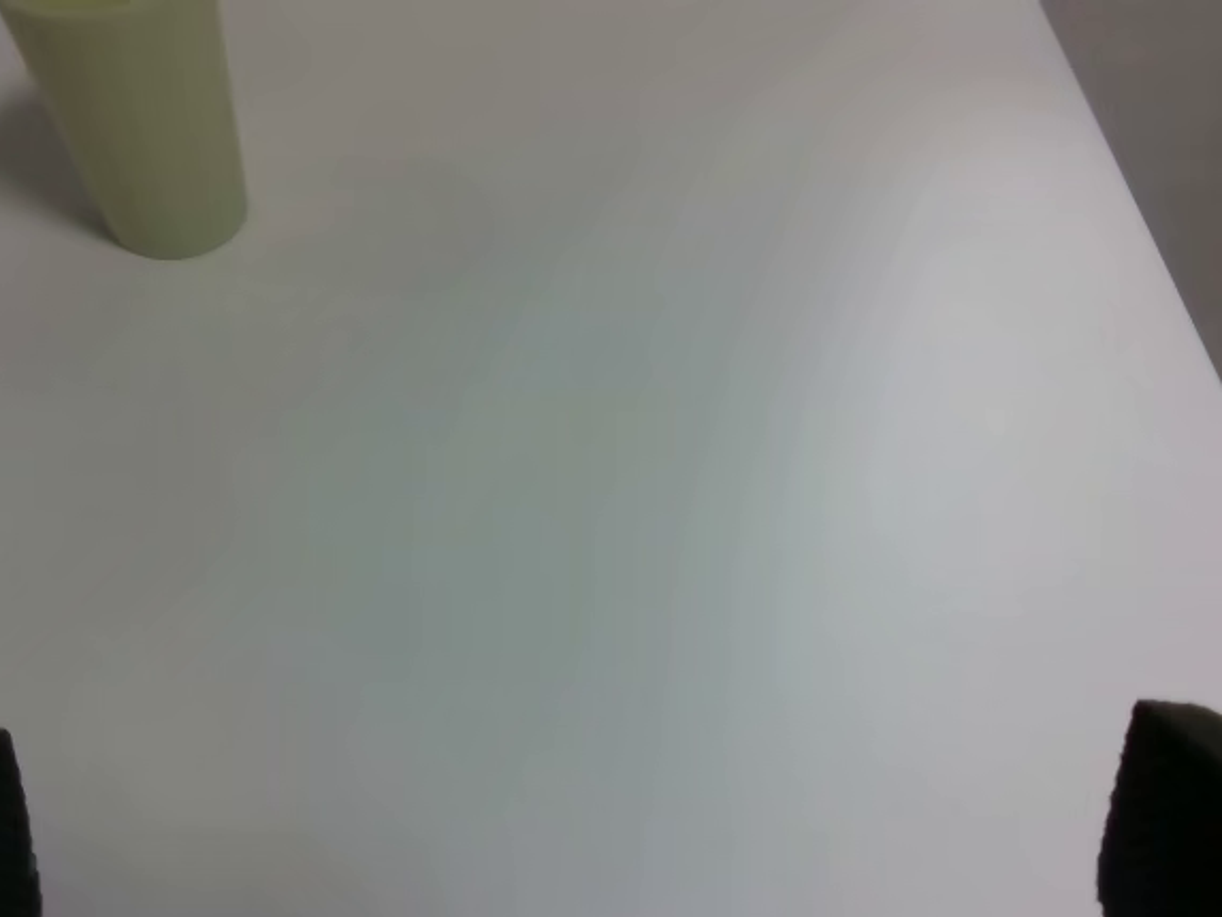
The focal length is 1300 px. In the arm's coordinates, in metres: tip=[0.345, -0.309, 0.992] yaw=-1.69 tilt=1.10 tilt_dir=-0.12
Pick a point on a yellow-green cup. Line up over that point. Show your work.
Yellow-green cup: pixel (137, 118)
Going straight down, the gripper lands: below the picture
Gap right in the picture ≈ -0.125 m
Gap up in the picture ≈ 0.318 m
Picture right, in the arm's axes = (cos(yaw), sin(yaw)) = (cos(-1.69), sin(-1.69)) = (-0.119, -0.993)
Picture up, in the arm's axes = (-sin(yaw), cos(yaw)) = (0.993, -0.119)
Move = gap right · picture right + gap up · picture up = -0.125 · (-0.119, -0.993) + 0.318 · (0.993, -0.119) = (0.331, 0.086) m
Goal = tip + move = (0.345, -0.309) + (0.331, 0.086) = (0.676, -0.223) m
Distance to move = √(0.331² + 0.086²) = 0.342 m
Lined up already (within 0.02 m)? 0.342 ≥ 0.02, so no
